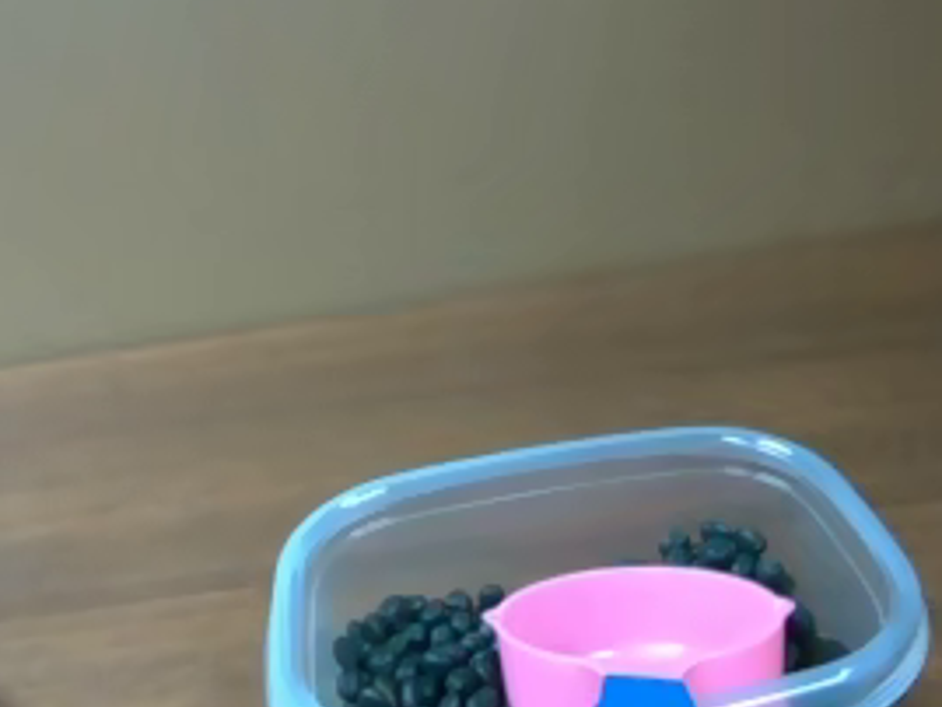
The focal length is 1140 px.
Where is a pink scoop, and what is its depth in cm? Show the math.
Pixel: (681, 624)
Edges: (500, 657), (788, 615)
Size in the image = √((788 - 500)² + (657 - 615)²) = 291 px
True size ≈ 7.1 cm
Distance from the camera = focal length × true size / size in the image = 1140 × 7.1 / 291 = 27.8 cm
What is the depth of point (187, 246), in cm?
61.6
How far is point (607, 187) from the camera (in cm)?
62.4
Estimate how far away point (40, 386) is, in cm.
60.2
